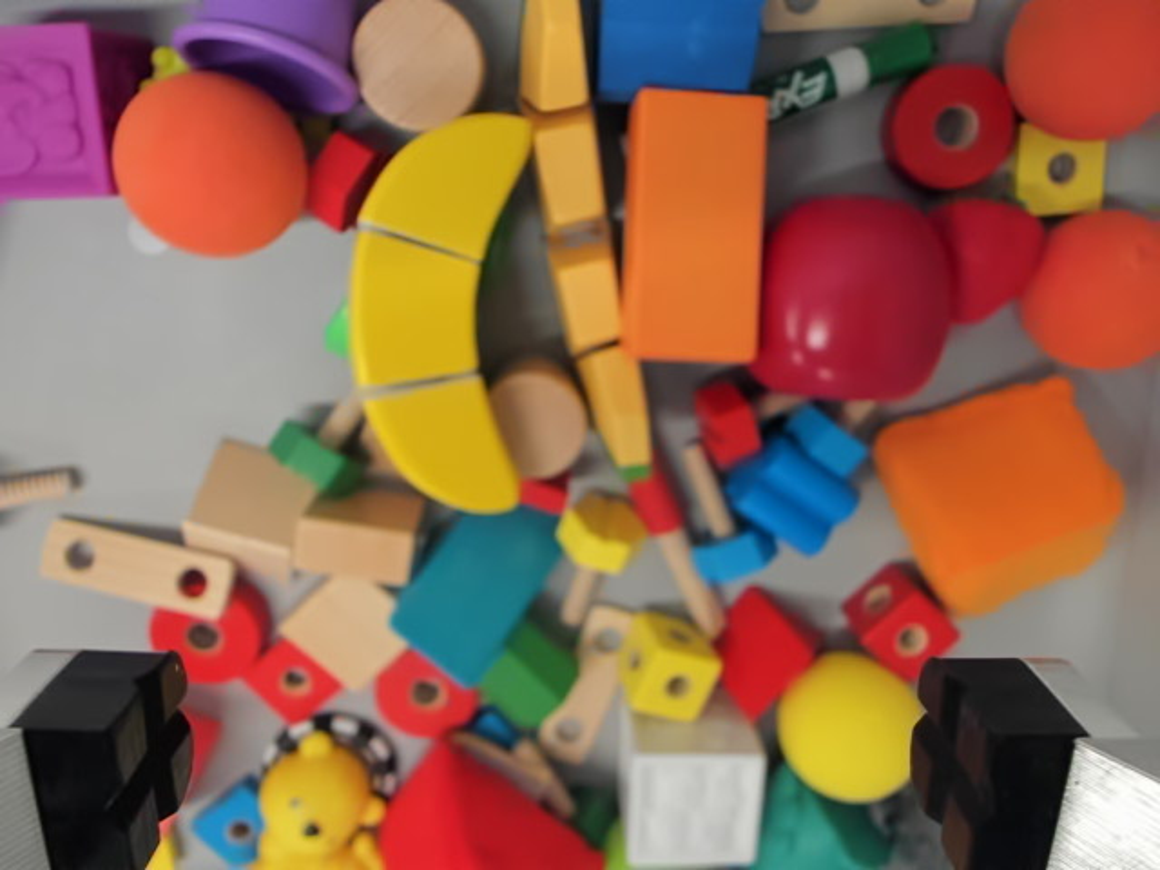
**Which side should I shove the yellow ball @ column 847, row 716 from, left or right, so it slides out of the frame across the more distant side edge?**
right

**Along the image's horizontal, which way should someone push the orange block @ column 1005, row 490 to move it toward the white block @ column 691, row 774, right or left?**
left

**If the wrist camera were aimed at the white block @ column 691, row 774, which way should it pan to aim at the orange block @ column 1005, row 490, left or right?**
right

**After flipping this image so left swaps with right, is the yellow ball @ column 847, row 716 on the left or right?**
left

